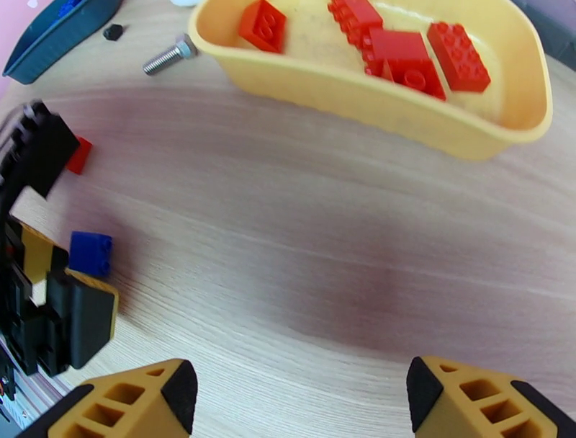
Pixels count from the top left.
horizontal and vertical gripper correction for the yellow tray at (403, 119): right by 58mm, up by 67mm
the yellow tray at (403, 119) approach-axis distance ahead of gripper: 109mm
